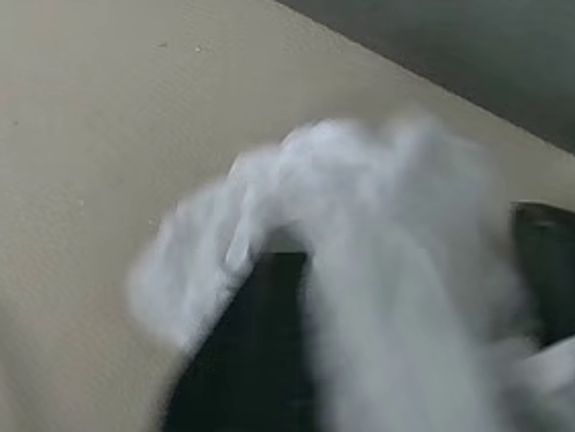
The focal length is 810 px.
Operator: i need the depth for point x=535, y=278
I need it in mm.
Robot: 85 mm.
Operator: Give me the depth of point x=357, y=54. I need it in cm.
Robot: 11.1 cm.
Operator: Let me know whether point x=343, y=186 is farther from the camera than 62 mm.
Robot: Yes.
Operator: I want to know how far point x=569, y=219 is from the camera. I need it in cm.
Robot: 9.0 cm.
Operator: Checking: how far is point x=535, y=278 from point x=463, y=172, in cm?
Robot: 1.5 cm.
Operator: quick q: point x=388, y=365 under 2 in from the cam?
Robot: No.
